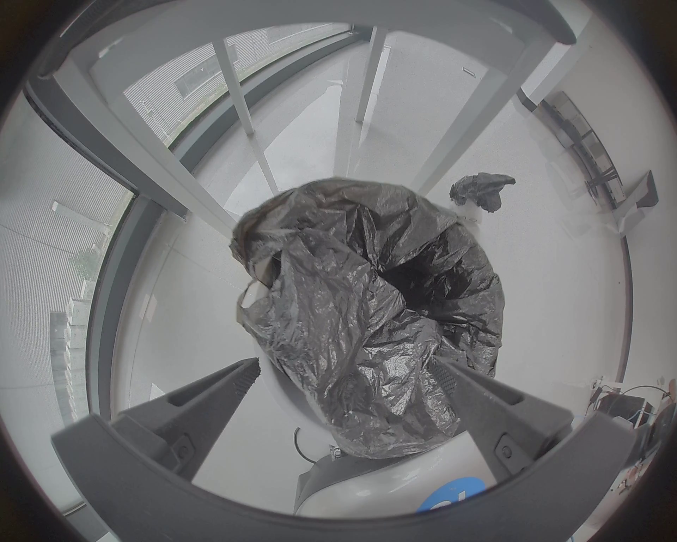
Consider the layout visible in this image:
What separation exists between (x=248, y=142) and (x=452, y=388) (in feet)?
2.087

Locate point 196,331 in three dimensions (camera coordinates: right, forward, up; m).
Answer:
(-0.317, 0.333, -0.134)

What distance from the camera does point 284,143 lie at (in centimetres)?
43.0

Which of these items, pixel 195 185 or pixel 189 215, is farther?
pixel 189 215

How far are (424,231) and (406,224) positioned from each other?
17mm

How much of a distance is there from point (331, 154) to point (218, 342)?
0.530 m

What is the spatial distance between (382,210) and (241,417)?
0.481 m

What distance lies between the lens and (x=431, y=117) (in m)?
0.514

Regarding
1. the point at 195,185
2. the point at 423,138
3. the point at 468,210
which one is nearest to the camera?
the point at 195,185

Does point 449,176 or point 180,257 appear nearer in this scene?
point 180,257

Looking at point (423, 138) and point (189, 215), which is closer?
point (189, 215)

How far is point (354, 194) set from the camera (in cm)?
14.5

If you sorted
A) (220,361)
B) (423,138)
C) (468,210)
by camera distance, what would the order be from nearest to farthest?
(220,361)
(468,210)
(423,138)

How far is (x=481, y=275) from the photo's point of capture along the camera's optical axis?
5.88 inches

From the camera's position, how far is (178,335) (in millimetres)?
326

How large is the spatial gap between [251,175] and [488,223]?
0.678 metres

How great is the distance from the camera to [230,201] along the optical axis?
38.9 centimetres

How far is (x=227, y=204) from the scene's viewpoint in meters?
0.387

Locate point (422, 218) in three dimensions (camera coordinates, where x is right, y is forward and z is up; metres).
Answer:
(0.075, 0.151, 0.047)

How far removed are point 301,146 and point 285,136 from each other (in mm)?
68

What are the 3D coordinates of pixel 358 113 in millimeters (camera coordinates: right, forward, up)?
(57, 434, 468)

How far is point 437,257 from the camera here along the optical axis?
16.6cm

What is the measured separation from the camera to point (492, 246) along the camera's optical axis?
0.433 metres
